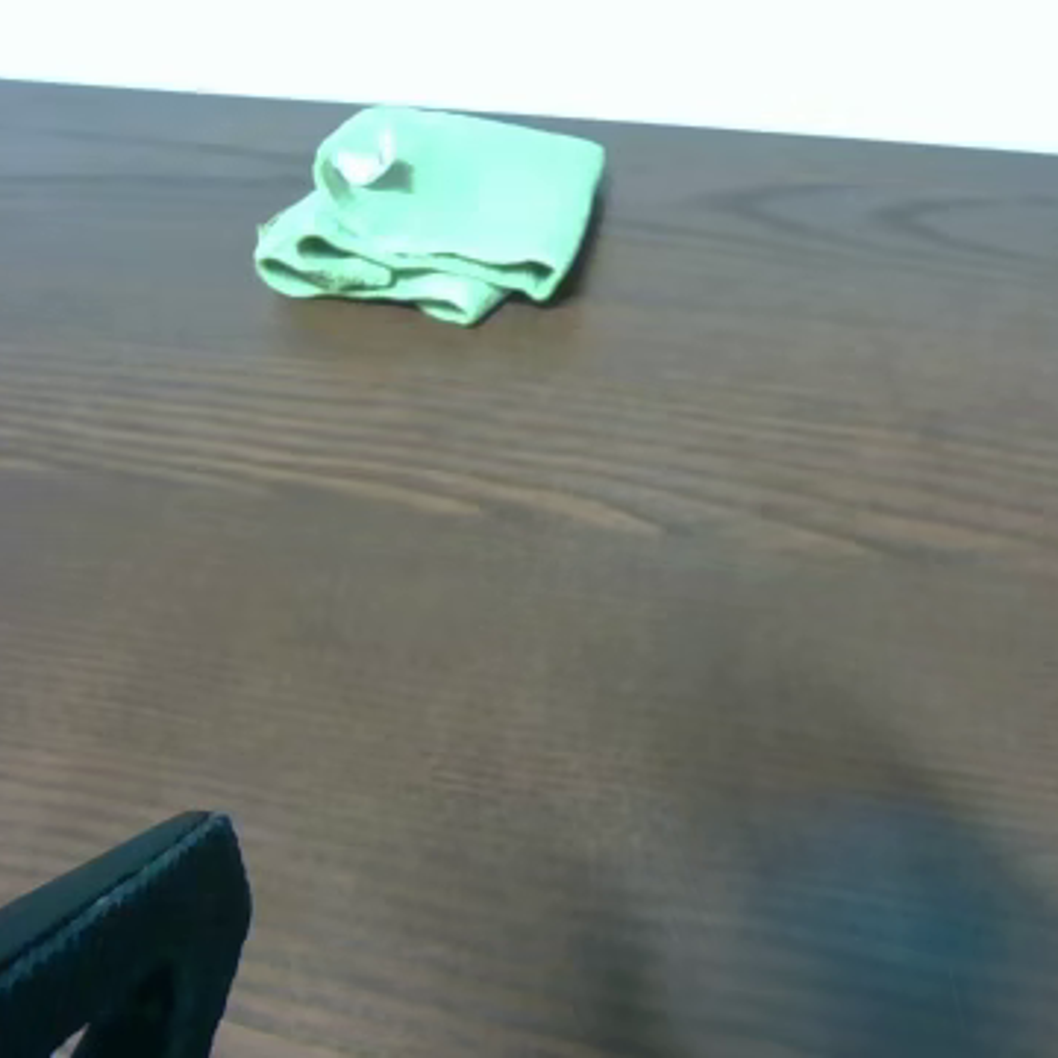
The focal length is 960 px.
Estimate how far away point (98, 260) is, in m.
0.446
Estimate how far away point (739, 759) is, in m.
0.263
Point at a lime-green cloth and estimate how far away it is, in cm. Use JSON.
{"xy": [442, 216], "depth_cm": 42.6}
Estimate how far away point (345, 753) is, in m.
0.260
